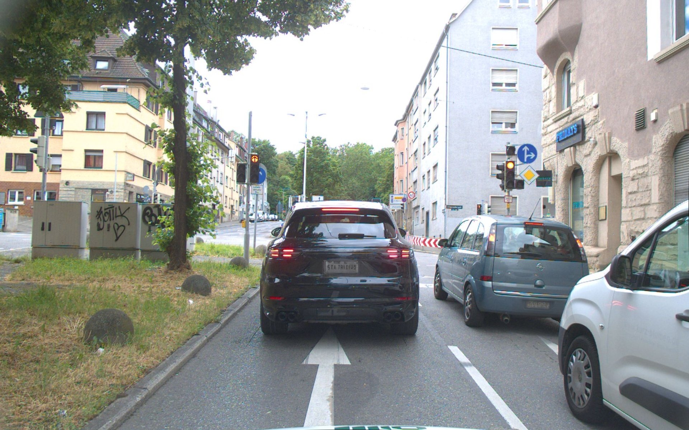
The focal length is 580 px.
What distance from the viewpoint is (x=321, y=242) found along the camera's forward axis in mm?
6720

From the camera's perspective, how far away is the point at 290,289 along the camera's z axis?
652 cm

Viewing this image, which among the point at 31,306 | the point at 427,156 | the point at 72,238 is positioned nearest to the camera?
the point at 31,306

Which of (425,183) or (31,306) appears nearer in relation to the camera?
(31,306)

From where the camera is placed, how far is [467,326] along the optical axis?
820 cm

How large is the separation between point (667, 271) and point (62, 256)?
13.5 meters

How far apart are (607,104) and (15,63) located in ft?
45.3

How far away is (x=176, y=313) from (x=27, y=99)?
6508mm

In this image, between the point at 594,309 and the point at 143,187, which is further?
the point at 143,187

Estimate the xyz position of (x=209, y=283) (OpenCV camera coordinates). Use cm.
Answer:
(-231, 113, 950)

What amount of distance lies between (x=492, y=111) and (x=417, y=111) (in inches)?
631

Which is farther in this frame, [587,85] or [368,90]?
[368,90]

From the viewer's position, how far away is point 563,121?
18067 millimetres

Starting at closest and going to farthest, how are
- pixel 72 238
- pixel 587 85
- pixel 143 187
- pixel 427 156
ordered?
pixel 72 238 → pixel 587 85 → pixel 427 156 → pixel 143 187

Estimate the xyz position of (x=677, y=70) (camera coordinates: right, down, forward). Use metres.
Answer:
(6.80, -2.80, 12.04)

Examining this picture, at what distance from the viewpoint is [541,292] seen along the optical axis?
787 cm

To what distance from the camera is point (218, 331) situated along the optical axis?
719 centimetres

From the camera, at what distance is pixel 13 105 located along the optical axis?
10374mm

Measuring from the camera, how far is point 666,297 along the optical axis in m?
3.64

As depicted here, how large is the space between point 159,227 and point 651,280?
1211 centimetres

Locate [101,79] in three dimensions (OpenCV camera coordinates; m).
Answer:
(-21.76, -11.02, 50.76)

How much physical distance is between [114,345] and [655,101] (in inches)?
478

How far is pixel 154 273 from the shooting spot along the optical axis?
11.5 metres
